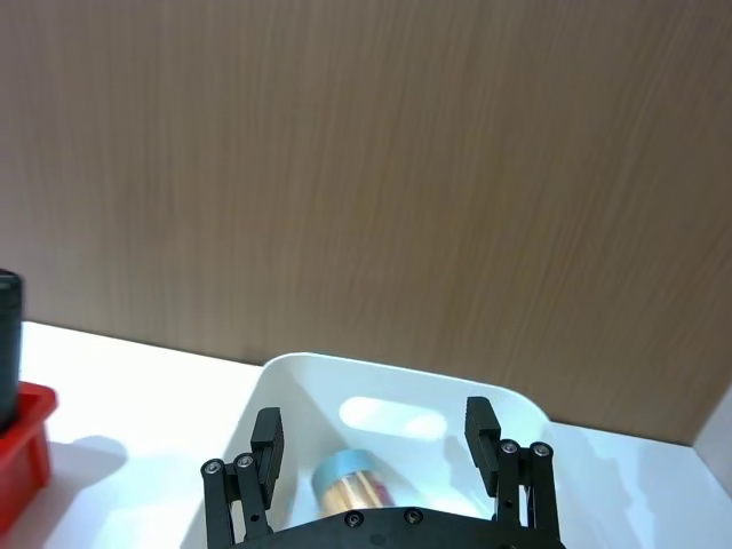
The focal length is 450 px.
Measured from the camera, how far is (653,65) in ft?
1.055

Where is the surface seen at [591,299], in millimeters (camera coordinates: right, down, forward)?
(205, 21, 404)

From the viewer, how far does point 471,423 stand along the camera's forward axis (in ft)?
0.490

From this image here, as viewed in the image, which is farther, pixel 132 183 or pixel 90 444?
pixel 132 183

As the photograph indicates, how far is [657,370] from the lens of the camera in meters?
0.427

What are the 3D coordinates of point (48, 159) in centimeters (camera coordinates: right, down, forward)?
(-28.5, -10.5, 40.3)

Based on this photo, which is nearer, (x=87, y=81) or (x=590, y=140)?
(x=590, y=140)

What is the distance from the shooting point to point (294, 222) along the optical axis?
0.405 metres

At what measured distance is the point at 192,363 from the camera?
18.40 inches

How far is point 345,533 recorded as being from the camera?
0.105 meters

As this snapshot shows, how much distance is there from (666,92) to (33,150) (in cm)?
52.4

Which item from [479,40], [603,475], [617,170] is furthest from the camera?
[603,475]

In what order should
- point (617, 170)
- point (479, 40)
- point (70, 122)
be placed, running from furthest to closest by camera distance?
point (70, 122), point (617, 170), point (479, 40)

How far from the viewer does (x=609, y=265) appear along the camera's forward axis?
0.388 meters

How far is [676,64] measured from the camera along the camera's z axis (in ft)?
1.049

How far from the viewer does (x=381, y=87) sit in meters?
0.349

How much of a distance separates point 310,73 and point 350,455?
29.3cm

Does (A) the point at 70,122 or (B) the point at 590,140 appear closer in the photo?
(B) the point at 590,140

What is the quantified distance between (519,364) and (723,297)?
18.1cm

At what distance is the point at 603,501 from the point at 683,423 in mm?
137

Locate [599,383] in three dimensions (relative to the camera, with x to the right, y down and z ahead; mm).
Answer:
(233, 107, 441)

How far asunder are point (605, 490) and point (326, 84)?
0.425 m

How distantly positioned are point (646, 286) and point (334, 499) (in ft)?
1.037
